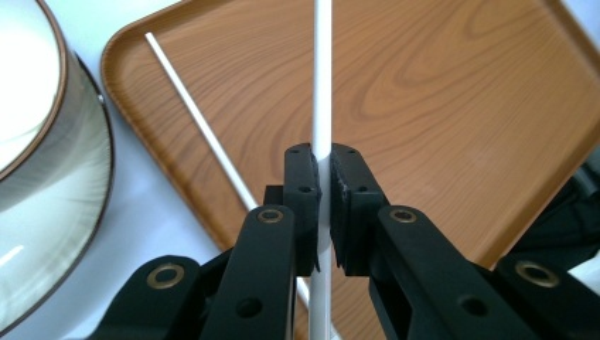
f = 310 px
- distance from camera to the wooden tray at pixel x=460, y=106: 9.5 in
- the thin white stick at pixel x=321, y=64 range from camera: 4.1 in
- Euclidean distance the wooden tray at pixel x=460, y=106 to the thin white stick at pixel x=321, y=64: 7.2 in
